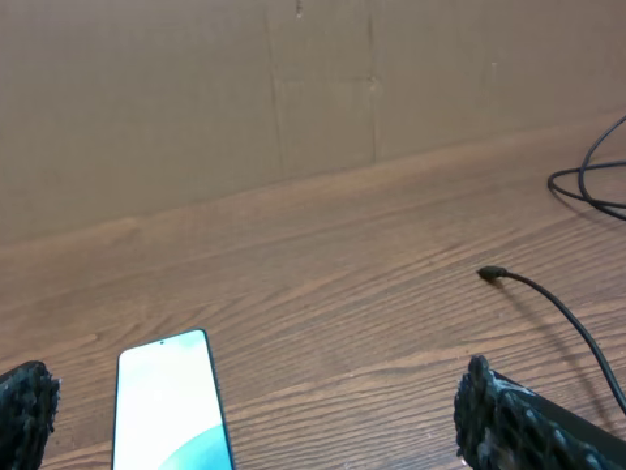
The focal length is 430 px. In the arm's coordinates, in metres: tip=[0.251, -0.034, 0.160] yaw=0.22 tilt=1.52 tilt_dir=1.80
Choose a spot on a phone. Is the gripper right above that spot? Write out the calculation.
Phone: pixel (171, 428)
Going straight down, the gripper lands: below the picture
Error right in the picture ≈ -0.082 m
Error up in the picture ≈ 0.117 m
Picture right, in the arm's axes = (cos(yaw), sin(yaw)) = (cos(0.22), sin(0.22)) = (0.976, 0.218)
Picture up, in the arm's axes = (-sin(yaw), cos(yaw)) = (-0.218, 0.976)
Move = error right * picture right + error up * picture up = -0.082 * (0.976, 0.218) + 0.117 * (-0.218, 0.976) = (-0.106, 0.096) m
New position = tip + move = (0.251, -0.034) + (-0.106, 0.096) = (0.145, 0.062) m
Distance to move = sqrt((-0.106)^2 + 0.096^2) = 0.143 m
Lined up (within 0.02 m)? 0.143 >= 0.02, so no
